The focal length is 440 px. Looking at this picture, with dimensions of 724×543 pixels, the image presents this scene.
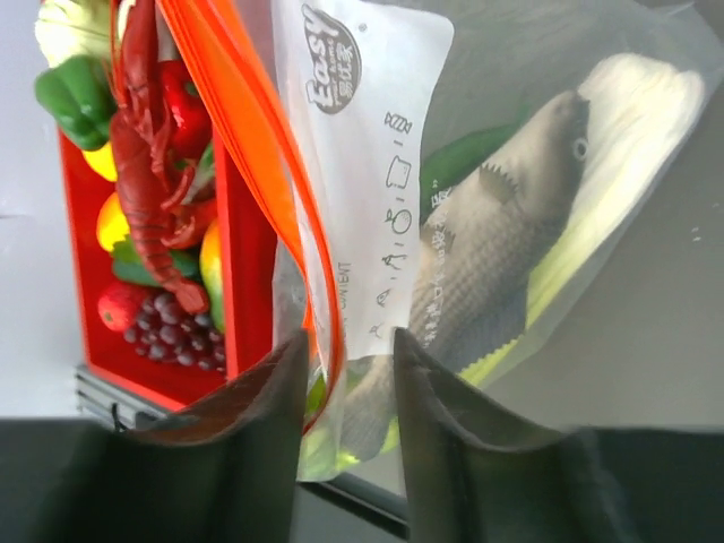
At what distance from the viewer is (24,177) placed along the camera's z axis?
2.189 feet

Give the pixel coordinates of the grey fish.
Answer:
[487,260]

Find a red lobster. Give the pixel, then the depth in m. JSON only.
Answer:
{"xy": [147, 169], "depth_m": 0.374}

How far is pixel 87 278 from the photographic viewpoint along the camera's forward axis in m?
0.520

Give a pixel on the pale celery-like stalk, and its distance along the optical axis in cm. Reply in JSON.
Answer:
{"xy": [634, 102], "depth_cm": 19.0}

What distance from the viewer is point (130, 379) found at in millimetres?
479

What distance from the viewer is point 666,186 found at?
0.243 meters

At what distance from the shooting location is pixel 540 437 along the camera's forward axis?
64mm

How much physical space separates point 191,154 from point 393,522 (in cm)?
37.8

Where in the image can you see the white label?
[373,147]

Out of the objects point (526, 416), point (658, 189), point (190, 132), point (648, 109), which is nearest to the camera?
point (648, 109)

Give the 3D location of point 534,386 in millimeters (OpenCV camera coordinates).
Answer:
(119, 76, 303)

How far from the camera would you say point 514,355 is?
12.17 inches

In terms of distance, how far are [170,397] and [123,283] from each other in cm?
16.0

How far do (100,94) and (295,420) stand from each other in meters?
0.409

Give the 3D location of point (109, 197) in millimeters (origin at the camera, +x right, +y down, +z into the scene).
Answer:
(-302, -93, 526)

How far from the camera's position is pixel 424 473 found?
7.6 cm

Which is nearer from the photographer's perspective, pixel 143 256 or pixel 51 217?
pixel 143 256

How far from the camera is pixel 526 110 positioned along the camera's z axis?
0.279 m

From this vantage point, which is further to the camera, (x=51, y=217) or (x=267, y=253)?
(x=51, y=217)

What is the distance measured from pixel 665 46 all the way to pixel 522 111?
7.8 centimetres
